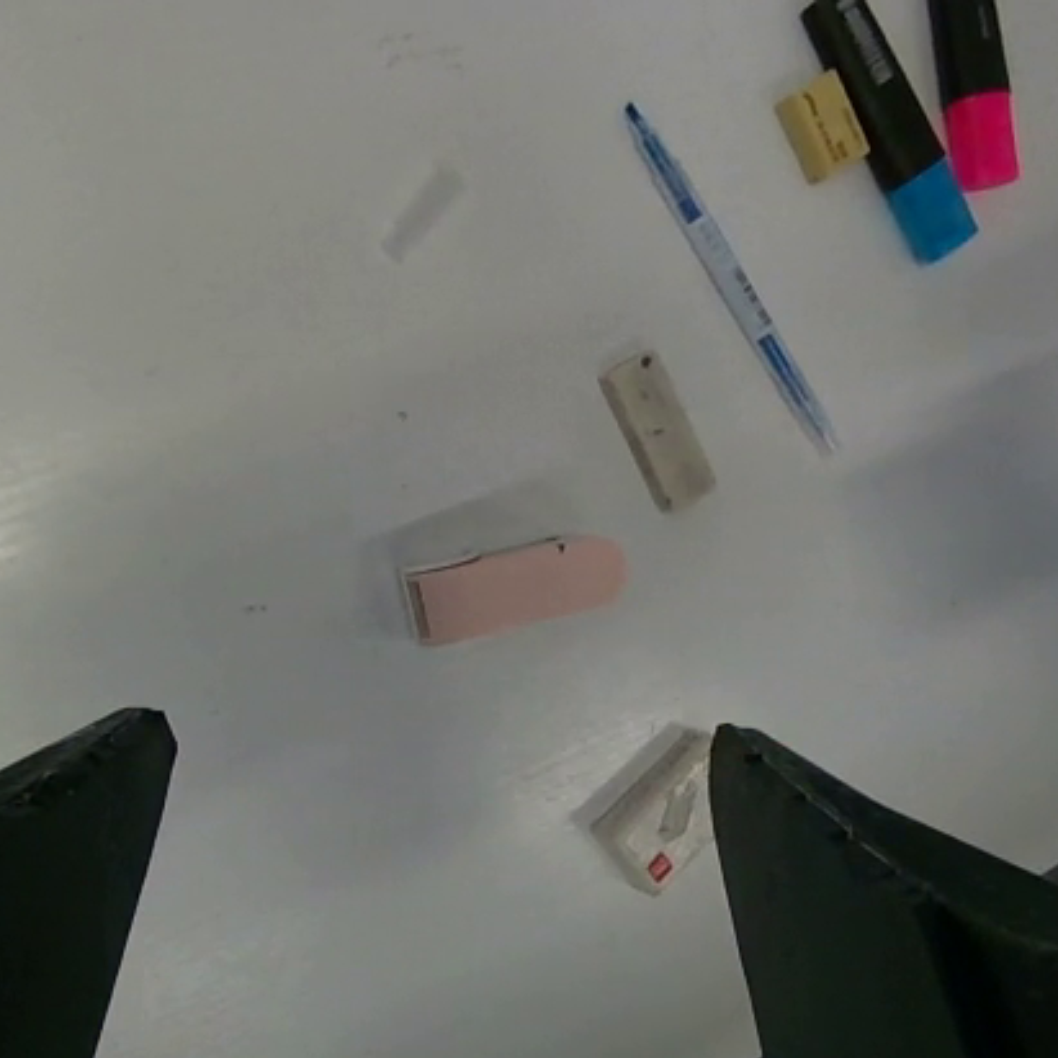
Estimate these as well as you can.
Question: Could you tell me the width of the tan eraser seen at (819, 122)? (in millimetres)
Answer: I'd say 25 mm.

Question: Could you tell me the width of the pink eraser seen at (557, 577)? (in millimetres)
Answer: I'd say 23 mm.

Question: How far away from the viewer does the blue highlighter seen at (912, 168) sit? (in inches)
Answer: 15 in, roughly.

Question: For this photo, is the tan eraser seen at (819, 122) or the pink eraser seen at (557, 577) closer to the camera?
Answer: Closer: the pink eraser

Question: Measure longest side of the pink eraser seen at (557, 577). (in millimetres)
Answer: It's about 68 mm long.

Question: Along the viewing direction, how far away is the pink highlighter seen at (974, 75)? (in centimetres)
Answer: About 38 cm from the camera.

